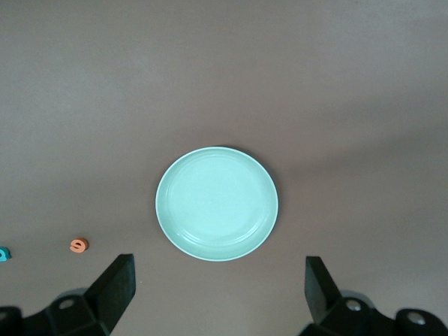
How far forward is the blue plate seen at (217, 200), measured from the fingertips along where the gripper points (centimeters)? Close to 32.3 centimeters.
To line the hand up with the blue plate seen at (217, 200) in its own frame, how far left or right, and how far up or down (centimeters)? Move 2.7 centimeters left and 5.1 centimeters down.
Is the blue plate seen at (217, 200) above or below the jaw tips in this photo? In the photo, the blue plate seen at (217, 200) is above the jaw tips.
